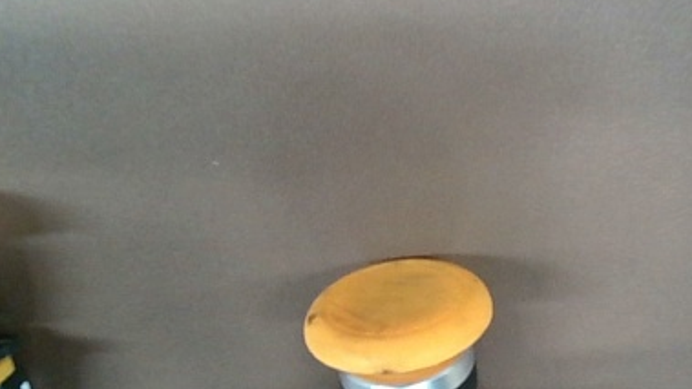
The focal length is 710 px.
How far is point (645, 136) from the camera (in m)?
0.149
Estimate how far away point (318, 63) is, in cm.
14.6
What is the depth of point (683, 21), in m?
0.140
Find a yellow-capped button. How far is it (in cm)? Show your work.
Location: (395, 318)
Edges: (318, 359), (479, 278)
Size in the image = sqrt((479 - 318)^2 + (359 - 278)^2) = 180 px
Actual size: about 3.7 cm
Distance = focal length * actual size / size in the image = 710 * 3.7 / 180 = 14.6 cm
